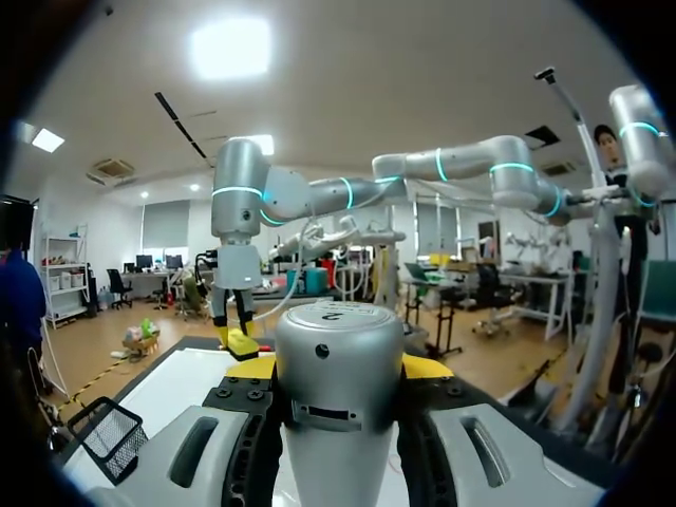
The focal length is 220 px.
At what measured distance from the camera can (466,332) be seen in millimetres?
2499

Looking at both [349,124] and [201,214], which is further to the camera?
[201,214]

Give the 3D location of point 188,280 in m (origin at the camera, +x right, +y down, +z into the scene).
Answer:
(-2.445, 0.299, 2.920)

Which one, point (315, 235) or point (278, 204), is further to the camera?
point (315, 235)

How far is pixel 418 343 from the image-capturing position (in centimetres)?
189.0

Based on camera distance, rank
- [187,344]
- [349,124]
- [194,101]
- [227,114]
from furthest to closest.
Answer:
[349,124]
[227,114]
[194,101]
[187,344]

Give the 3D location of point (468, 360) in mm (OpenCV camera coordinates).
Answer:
(1197, 951, 1752)

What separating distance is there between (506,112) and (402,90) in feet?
4.180

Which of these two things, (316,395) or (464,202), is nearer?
(316,395)

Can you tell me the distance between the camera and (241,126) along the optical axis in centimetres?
220.2

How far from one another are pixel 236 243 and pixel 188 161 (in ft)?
12.349

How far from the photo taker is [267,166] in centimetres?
39.6

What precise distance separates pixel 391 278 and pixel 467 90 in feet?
7.063

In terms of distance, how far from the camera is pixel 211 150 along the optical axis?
264.9 cm

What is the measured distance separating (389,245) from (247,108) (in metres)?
2.167

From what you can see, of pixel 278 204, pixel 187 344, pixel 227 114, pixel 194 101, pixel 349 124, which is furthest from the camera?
pixel 349 124

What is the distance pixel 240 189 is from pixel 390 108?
2425mm

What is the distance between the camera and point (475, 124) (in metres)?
2.040

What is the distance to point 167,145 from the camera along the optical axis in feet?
6.854

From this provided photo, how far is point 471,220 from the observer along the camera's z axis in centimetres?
459.7

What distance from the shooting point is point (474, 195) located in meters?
4.430

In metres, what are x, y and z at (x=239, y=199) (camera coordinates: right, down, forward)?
(-0.180, -0.108, 0.348)

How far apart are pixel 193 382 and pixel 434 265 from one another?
486.4 centimetres
